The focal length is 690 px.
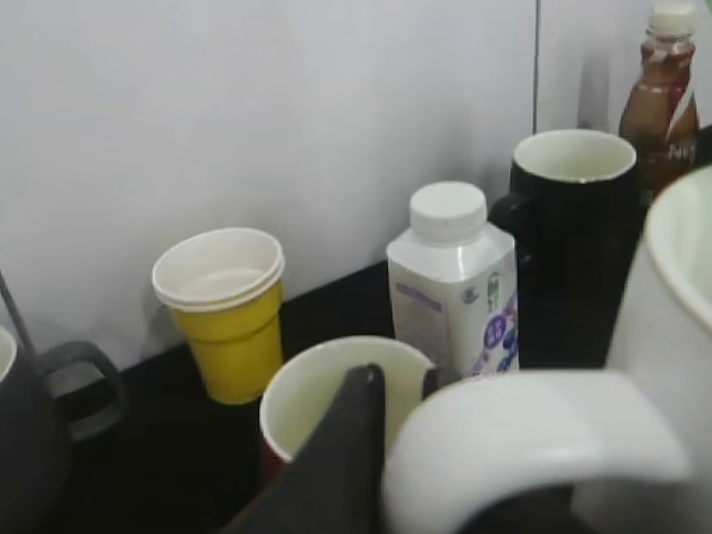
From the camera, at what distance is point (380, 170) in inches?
18.51

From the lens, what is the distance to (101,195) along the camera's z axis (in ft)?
1.256

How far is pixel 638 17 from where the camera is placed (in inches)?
21.09

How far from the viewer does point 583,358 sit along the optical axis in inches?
15.55

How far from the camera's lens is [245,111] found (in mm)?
404

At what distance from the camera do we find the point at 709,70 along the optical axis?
61.1 cm

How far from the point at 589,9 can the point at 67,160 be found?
1.244 feet

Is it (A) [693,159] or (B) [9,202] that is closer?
(B) [9,202]

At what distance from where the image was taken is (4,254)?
0.371m

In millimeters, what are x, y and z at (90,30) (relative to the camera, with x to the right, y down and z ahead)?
(-131, -117, 344)

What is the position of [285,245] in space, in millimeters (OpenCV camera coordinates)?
(-47, -14, 455)

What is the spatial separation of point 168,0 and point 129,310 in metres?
0.179

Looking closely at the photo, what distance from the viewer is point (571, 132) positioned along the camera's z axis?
45.3 cm

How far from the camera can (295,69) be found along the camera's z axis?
40.7 cm

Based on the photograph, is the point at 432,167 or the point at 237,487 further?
the point at 432,167

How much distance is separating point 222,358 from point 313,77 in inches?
6.87

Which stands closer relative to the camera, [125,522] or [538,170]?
[125,522]

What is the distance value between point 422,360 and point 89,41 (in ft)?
0.747

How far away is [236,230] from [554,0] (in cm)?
28.4

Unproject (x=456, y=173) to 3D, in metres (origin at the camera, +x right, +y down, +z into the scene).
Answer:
(0.074, -0.070, 0.506)

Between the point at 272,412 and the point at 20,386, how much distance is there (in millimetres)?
124
